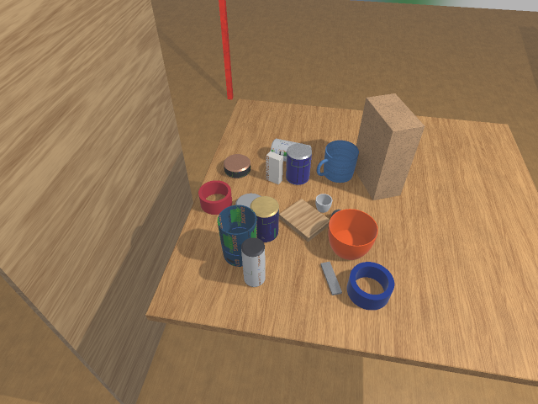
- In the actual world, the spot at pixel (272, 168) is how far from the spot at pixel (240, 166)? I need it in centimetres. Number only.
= 10.8
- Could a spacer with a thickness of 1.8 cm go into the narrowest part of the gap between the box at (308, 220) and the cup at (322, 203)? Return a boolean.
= false
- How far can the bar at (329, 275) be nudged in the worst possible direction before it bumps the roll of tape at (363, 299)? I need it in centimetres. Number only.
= 1.4
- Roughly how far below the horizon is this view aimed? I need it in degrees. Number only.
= 46
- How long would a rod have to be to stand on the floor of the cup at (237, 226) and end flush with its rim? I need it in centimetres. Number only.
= 13.0
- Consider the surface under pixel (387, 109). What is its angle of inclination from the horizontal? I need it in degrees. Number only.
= 0
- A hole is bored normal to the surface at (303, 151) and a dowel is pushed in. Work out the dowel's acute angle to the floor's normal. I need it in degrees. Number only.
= 1
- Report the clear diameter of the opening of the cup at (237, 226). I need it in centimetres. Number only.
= 8.7
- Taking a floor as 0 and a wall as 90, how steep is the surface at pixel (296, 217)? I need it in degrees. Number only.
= 0
